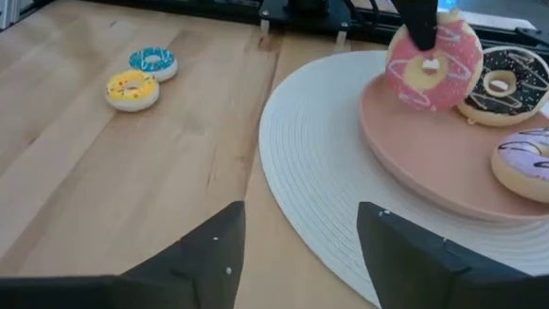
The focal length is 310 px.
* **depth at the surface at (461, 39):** 255 mm
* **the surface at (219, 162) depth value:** 258 mm
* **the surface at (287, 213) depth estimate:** 226 mm
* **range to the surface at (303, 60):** 382 mm
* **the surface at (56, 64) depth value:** 336 mm
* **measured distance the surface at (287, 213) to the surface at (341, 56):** 246 mm
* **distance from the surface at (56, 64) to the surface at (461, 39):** 399 mm
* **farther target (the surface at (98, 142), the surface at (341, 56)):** the surface at (341, 56)
